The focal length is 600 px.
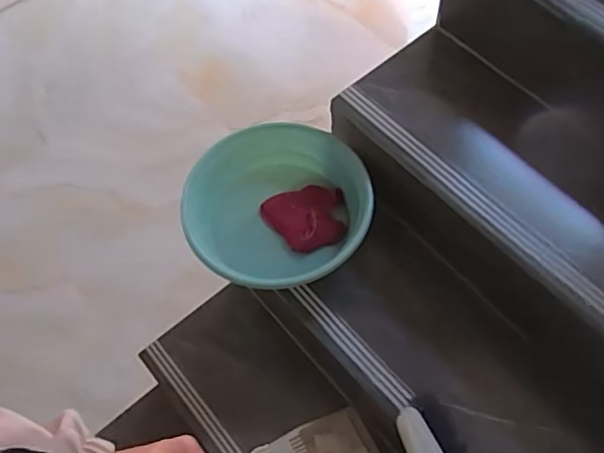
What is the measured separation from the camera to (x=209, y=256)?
107.0 centimetres

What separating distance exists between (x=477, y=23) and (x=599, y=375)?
2.282 ft

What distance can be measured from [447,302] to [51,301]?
1.479m

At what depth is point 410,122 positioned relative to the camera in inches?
45.23

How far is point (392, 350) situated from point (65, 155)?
64.19 inches

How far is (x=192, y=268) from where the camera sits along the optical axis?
216.0cm

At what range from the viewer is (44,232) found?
2.223 m

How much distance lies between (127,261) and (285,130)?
1207mm

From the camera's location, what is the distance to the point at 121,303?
2.124m

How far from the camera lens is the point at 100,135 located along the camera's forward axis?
234.5cm

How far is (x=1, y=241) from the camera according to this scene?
219.0 centimetres

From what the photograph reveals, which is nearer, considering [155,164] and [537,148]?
[537,148]

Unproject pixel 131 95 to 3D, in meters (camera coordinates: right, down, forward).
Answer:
(-0.703, -0.542, 2.464)

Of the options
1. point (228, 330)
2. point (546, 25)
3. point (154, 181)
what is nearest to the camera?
point (546, 25)

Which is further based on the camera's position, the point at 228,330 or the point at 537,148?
the point at 228,330

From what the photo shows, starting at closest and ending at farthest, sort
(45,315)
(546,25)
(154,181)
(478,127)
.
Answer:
(546,25) → (478,127) → (45,315) → (154,181)

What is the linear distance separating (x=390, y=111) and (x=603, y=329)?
1.754 feet

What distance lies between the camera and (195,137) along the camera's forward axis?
2318mm

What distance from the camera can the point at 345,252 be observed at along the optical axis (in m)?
1.067

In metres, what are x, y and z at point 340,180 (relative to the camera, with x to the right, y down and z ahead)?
(0.079, -0.095, 1.210)

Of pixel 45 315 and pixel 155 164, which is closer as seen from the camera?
pixel 45 315

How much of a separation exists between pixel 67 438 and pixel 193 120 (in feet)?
6.661

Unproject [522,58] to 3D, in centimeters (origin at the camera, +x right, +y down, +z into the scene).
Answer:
(40.5, -30.9, 108.6)
